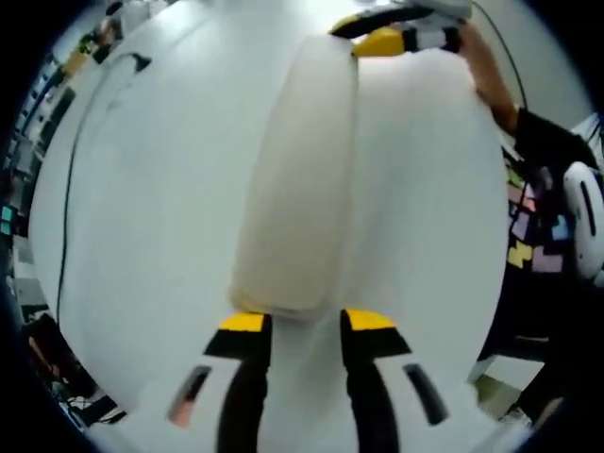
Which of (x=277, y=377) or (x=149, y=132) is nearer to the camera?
(x=277, y=377)

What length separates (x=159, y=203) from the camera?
0.13 metres

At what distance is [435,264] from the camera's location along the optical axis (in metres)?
0.14

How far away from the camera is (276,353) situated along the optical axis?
0.12 meters

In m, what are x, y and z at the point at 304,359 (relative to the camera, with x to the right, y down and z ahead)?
(-0.003, 0.097, 0.118)

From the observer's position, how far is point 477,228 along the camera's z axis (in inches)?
5.64

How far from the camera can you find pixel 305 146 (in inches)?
4.54

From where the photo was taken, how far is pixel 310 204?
0.11m

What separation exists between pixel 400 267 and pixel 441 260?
0.04 metres

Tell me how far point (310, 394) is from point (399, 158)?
0.678 feet

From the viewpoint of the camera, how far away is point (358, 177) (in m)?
0.14

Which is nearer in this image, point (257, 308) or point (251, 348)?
point (251, 348)

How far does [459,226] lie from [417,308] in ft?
0.27

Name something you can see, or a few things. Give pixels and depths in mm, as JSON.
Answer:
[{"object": "cutlery case", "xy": [300, 179], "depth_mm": 113}, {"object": "white tabletop", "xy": [151, 237], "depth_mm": 126}]

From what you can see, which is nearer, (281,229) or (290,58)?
(281,229)

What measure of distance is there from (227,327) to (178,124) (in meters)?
0.18

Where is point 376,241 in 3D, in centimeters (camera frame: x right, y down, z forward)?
(4.8, 1.3, 13.5)

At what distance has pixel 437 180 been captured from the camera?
0.15m
